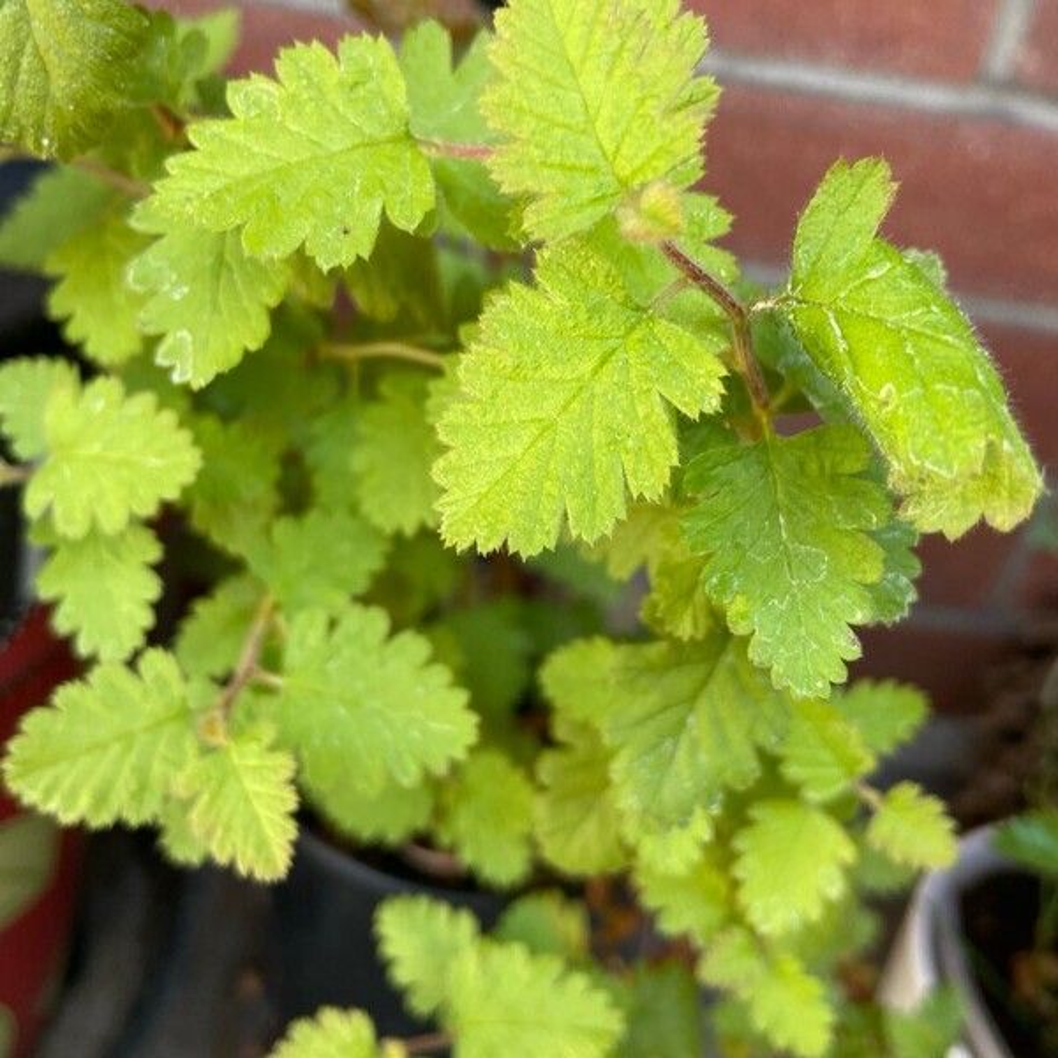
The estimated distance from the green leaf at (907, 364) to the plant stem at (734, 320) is 1.6 inches.
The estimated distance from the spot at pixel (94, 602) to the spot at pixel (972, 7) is 11.6 inches.
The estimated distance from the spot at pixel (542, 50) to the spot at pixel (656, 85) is 0.9 inches.
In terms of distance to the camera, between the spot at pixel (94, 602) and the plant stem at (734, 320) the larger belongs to the spot at pixel (94, 602).
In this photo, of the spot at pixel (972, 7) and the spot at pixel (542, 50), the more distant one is the spot at pixel (972, 7).
